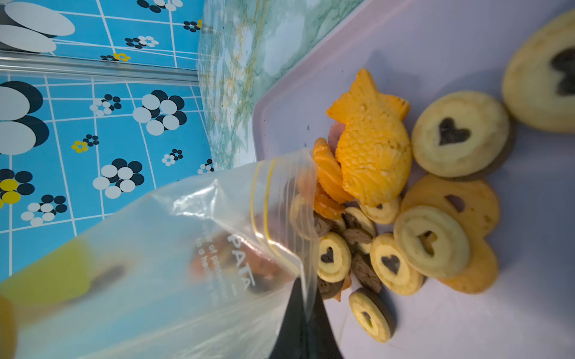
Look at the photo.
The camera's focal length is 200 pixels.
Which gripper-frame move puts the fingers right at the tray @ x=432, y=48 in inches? right 2.3, up 3.8, forward 1.7
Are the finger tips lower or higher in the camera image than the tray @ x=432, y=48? lower
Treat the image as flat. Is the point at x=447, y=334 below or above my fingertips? below
